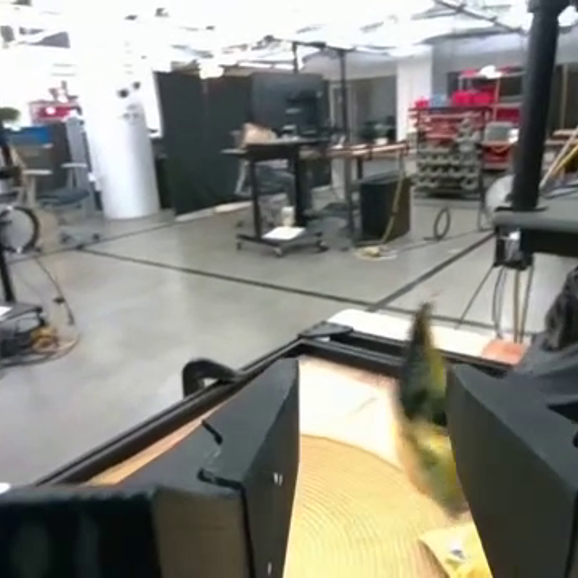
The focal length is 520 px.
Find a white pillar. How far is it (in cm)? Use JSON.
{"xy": [105, 71], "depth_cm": 561.1}
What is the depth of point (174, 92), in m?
5.223
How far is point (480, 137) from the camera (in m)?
5.417
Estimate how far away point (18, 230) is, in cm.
326.4
